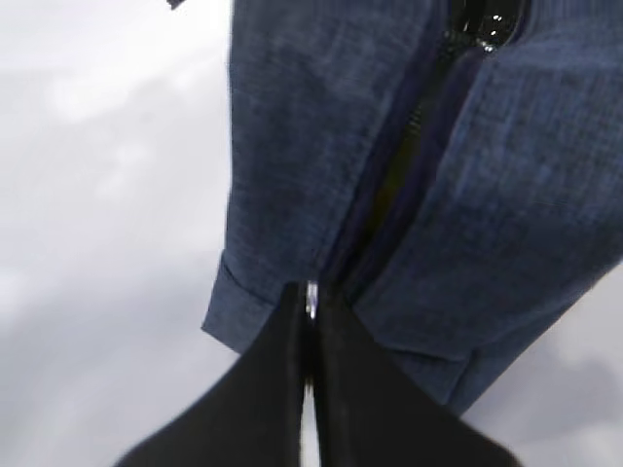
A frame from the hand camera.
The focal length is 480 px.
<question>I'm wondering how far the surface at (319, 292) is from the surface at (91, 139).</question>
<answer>About 32.8 centimetres, straight-line.</answer>
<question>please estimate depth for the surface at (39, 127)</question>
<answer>The surface at (39, 127) sits about 38.9 centimetres away.</answer>
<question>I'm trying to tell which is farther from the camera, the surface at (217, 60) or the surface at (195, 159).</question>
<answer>My answer is the surface at (217, 60).</answer>
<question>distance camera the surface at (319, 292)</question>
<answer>The depth is 10.9 centimetres.</answer>
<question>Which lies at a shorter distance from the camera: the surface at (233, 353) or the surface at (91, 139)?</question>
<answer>The surface at (233, 353) is the nearer one.</answer>
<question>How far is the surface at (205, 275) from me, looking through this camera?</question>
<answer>28.6 centimetres.</answer>
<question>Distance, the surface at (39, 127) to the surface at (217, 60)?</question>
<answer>About 16.3 centimetres.</answer>
